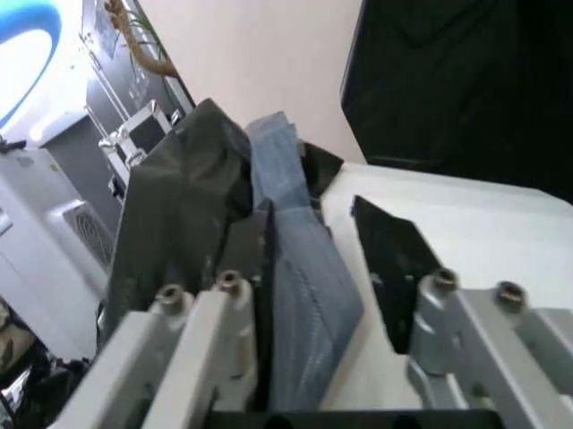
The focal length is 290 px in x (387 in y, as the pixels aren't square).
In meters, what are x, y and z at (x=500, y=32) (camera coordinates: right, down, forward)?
(0.216, -0.137, 0.285)

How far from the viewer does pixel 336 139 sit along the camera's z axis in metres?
0.507

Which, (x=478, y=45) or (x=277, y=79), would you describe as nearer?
(x=478, y=45)

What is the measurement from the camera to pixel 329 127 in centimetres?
50.5

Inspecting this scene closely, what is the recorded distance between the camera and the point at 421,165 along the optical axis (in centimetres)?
37.9

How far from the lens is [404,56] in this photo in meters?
0.342

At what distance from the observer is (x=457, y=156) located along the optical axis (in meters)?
0.362

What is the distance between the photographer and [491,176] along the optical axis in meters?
0.349

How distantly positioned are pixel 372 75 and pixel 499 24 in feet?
0.418

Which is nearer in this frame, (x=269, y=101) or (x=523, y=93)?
(x=523, y=93)

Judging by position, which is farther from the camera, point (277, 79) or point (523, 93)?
point (277, 79)

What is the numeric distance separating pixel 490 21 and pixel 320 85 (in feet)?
0.784

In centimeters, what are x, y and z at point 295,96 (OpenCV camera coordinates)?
(2.3, -16.2, 52.0)

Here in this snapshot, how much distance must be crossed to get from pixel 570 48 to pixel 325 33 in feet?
0.895

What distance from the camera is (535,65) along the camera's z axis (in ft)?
0.902

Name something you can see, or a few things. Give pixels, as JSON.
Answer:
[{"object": "bag", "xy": [295, 286]}, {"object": "white bin", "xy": [466, 224]}]

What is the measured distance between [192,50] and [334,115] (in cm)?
36.9

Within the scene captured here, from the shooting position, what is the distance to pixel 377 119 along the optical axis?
376 millimetres
